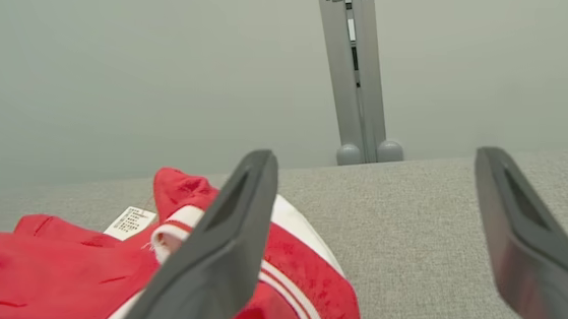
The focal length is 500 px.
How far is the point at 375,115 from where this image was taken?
0.718 meters

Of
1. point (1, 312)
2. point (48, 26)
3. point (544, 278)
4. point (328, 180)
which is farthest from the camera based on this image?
point (48, 26)

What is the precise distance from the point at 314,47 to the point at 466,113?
236mm

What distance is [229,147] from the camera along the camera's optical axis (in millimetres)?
781

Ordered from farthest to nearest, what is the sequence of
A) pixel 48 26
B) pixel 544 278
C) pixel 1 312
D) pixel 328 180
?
pixel 48 26, pixel 328 180, pixel 1 312, pixel 544 278

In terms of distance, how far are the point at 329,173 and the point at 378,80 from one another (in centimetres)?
28.2

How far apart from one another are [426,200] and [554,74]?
386mm

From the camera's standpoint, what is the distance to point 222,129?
0.768m

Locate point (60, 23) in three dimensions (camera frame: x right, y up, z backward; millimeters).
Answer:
(-311, 192, -735)

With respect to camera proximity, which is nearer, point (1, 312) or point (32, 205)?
point (1, 312)

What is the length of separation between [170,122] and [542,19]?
0.547 m

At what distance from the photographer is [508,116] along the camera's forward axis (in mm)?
669

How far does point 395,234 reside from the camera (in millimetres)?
342

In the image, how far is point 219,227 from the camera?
8.8cm

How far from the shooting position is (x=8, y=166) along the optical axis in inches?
34.09

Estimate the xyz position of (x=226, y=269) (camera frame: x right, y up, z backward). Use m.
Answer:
(-0.009, -0.017, -0.083)

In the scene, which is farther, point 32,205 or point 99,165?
point 99,165

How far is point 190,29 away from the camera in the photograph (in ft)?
2.312

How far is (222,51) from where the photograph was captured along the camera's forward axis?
28.04 inches

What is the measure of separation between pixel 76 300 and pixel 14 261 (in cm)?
4.7

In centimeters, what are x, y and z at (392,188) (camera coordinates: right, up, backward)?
(9.0, -2.4, -40.6)

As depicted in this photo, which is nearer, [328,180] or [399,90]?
[328,180]

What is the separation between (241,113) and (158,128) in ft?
0.433
